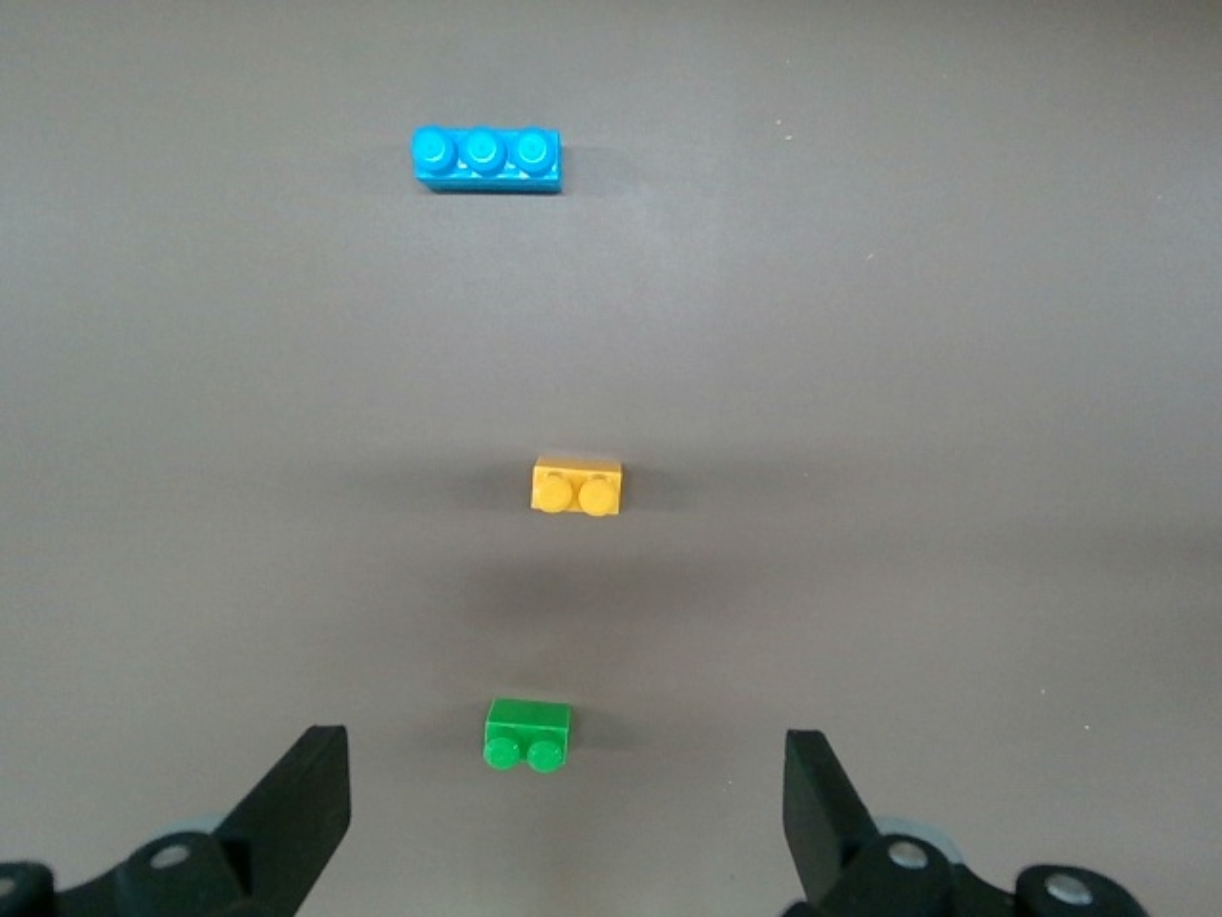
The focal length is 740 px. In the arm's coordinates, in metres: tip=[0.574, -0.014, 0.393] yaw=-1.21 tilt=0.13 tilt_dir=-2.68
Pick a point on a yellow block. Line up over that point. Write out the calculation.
Yellow block: at (566, 486)
Where the gripper would land: (596, 435)
Gap right in the picture ≈ -0.021 m
Gap up in the picture ≈ -0.027 m
Picture right, in the arm's axes = (cos(yaw), sin(yaw)) = (cos(-1.21), sin(-1.21)) = (0.353, -0.936)
Picture up, in the arm's axes = (-sin(yaw), cos(yaw)) = (0.936, 0.353)
Move = gap right × picture right + gap up × picture up = -0.021 × (0.353, -0.936) + (-0.027) × (0.936, 0.353) = (-0.033, 0.010) m
Target = tip + move = (0.574, -0.014) + (-0.033, 0.010) = (0.541, -0.004) m
Distance to move = √((-0.033)² + 0.010²) = 0.034 m
Lined up already (within 0.02 m)? 0.034 ≥ 0.02, so no
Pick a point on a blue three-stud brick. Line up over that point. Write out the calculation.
Blue three-stud brick: at (516, 161)
Where the gripper would land: (596, 435)
Gap right in the picture ≈ -0.047 m
Gap up in the picture ≈ 0.188 m
Picture right, in the arm's axes = (cos(yaw), sin(yaw)) = (cos(-1.21), sin(-1.21)) = (0.353, -0.936)
Picture up, in the arm's axes = (-sin(yaw), cos(yaw)) = (0.936, 0.353)
Move = gap right × picture right + gap up × picture up = -0.047 × (0.353, -0.936) + 0.188 × (0.936, 0.353) = (0.159, 0.110) m
Target = tip + move = (0.574, -0.014) + (0.159, 0.110) = (0.733, 0.096) m
Distance to move = √(0.159² + 0.110²) = 0.193 m
Lined up already (within 0.02 m)? 0.193 ≥ 0.02, so no
